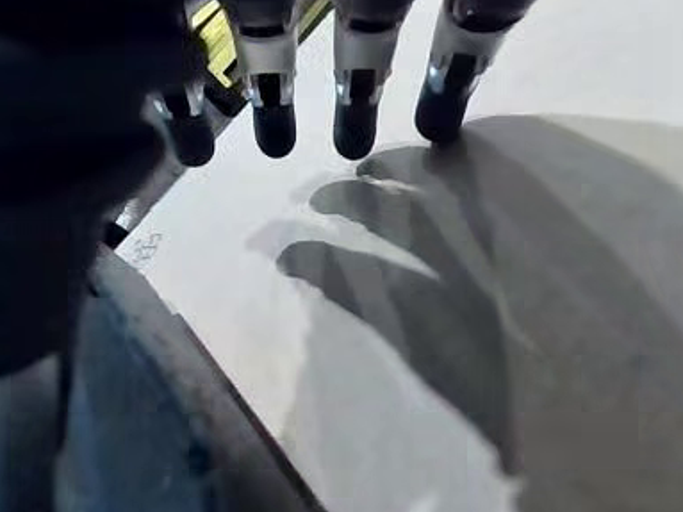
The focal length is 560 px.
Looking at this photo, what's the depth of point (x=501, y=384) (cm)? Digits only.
11.6

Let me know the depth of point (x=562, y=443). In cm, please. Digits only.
10.5

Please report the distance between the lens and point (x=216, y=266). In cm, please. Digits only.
20.1

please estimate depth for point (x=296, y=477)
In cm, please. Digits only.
13.3

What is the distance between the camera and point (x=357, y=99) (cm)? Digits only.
13.8

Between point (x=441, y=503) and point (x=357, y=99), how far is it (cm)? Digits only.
9.0

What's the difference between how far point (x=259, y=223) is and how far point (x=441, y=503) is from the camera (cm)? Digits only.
8.9

